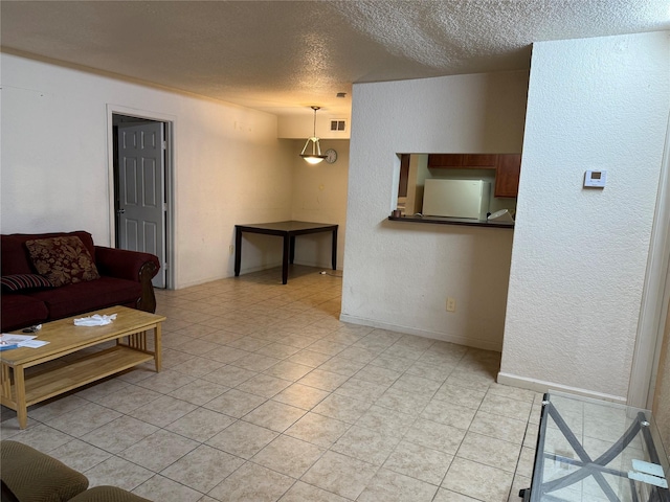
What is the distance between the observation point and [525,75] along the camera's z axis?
3344 mm

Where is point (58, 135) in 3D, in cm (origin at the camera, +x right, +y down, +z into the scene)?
(-237, -99, 381)

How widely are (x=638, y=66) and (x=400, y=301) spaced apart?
242cm

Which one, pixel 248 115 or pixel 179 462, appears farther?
pixel 248 115

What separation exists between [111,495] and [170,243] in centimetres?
409

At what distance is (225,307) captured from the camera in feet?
15.0

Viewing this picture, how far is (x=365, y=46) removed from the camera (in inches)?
115

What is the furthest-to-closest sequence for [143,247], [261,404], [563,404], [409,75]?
[143,247]
[409,75]
[261,404]
[563,404]

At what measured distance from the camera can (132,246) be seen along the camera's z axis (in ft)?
17.7

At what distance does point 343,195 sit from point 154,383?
14.1ft

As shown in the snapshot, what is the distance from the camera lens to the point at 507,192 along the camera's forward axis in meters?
5.44

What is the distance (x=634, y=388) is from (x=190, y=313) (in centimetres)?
364

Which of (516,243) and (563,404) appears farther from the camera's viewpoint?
(516,243)

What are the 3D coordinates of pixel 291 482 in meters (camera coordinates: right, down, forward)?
(-0.19, 1.01, 1.94)

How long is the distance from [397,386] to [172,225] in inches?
130

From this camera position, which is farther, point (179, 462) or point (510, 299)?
point (510, 299)

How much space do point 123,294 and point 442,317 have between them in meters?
2.64

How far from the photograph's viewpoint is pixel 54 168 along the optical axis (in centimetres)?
382

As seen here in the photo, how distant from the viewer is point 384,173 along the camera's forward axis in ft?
12.9

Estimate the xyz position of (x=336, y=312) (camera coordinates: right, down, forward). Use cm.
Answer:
(2, 64, 462)

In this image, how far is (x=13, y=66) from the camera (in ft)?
11.4

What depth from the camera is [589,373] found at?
2836mm

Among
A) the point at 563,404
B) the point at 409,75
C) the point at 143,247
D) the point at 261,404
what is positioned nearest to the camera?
the point at 563,404
